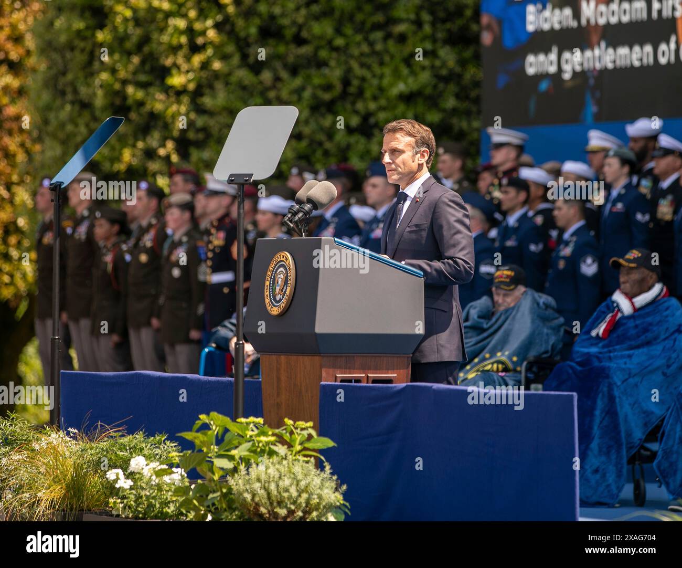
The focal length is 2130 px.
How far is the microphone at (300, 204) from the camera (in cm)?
878.9
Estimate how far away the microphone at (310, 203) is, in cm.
872.7
